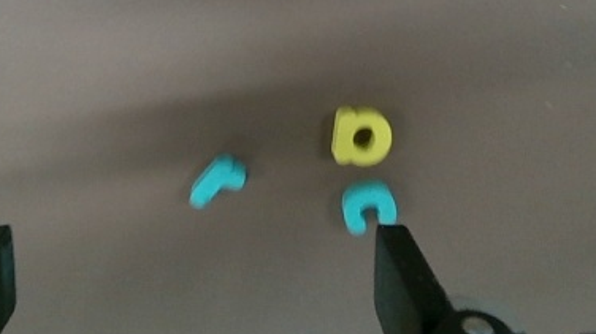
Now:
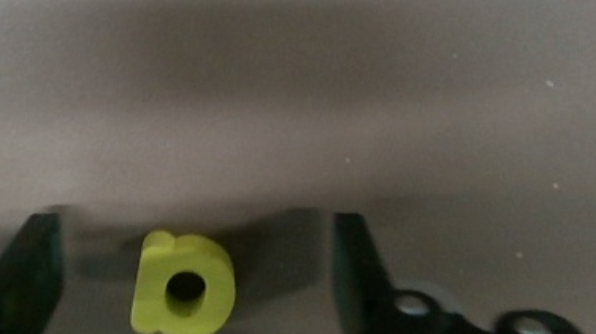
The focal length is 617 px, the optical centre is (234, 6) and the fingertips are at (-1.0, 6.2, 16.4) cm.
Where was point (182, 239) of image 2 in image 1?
[358, 109]
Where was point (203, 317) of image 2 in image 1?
[375, 152]
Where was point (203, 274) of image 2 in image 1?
[373, 128]
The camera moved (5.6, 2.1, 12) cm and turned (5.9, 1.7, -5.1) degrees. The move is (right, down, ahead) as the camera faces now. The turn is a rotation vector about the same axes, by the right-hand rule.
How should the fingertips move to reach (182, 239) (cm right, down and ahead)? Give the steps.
In image 1: (358, 109)
Lens distortion: small
Corrected for the turn = (358, 109) rotated by (-5.9, -1.7, 5.1) degrees = (329, 185)
Shift in x = 329 - 182 = 147 px
Pixels from centre = 329 - 234 = 95 px
Depth = (focal length * move right - pixels from centre * move ahead) / shift = (617 * 5.6 - 95 * 12) / 147 = (3455.2 - 1140) / 147 = 2315.2 / 147 = 15.7 cm
Right of the camera = (x - centre x) * depth / focal length = (182 - 234) * 15.7 / 617 = -1.3 cm
Down from the camera = (y - centre y) * depth / focal length = (239 - 6) * 15.7 / 617 = 5.9 cm
Offset = (right, down, depth) - fingertips = (-1.3, 5.9, 15.7) - (-1.0, 6.2, 16.4) = (-0.3, -0.3, -0.7) cm
Between the fingers? yes
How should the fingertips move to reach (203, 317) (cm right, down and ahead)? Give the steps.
In image 1: (375, 152)
Lens distortion: small
Corrected for the turn = (375, 152) rotated by (-5.9, -1.7, 5.1) degrees = (343, 231)
Shift in x = 343 - 203 = 140 px
Pixels from centre = 343 - 234 = 109 px
Depth = (focal length * move right - pixels from centre * move ahead) / shift = (617 * 5.6 - 109 * 12) / 140 = (3455.2 - 1308) / 140 = 2147.2 / 140 = 15.3 cm
Right of the camera = (x - centre x) * depth / focal length = (203 - 234) * 15.3 / 617 = -0.8 cm
Down from the camera = (y - centre y) * depth / focal length = (317 - 6) * 15.3 / 617 = 7.7 cm
Offset = (right, down, depth) - fingertips = (-0.8, 7.7, 15.3) - (-1.0, 6.2, 16.4) = (0.2, 1.5, -1.1) cm
Between the fingers? maybe
